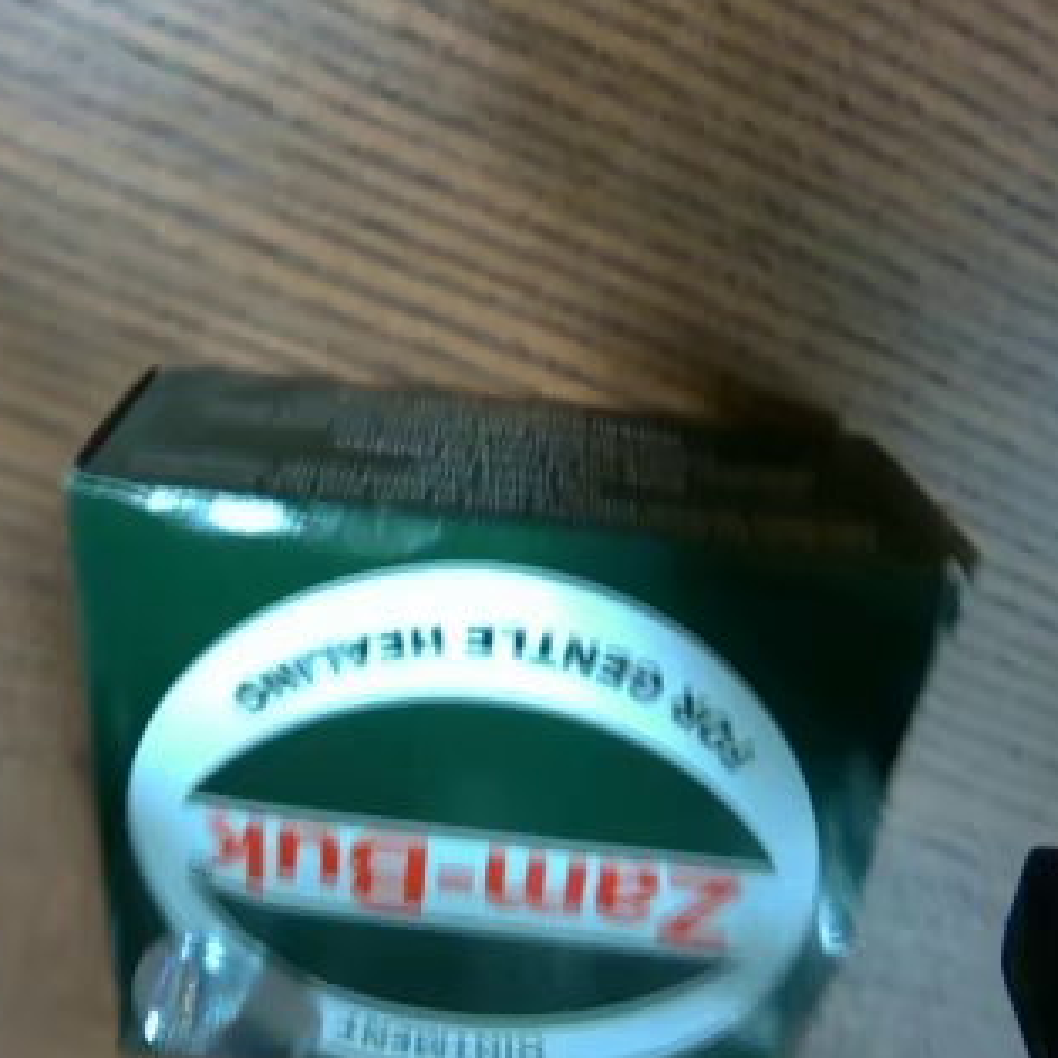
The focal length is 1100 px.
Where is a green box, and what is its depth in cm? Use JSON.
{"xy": [513, 641], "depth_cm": 7.9}
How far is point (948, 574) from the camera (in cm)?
7.8
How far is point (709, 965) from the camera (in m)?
0.09
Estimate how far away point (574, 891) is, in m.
0.09
